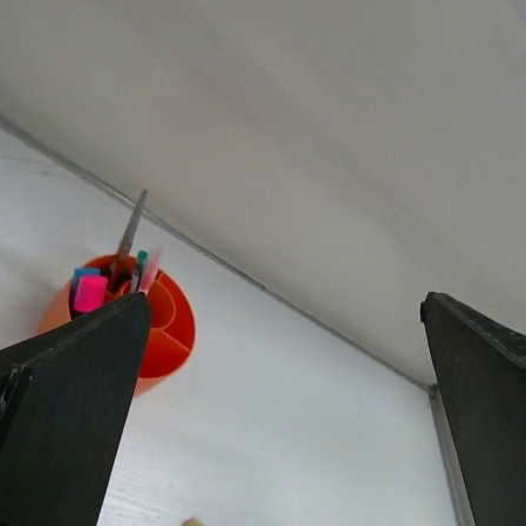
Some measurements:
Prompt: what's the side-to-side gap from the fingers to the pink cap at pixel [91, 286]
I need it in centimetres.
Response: 19.4 centimetres to the left.

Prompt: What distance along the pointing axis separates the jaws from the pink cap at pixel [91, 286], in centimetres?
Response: 16.5 centimetres.

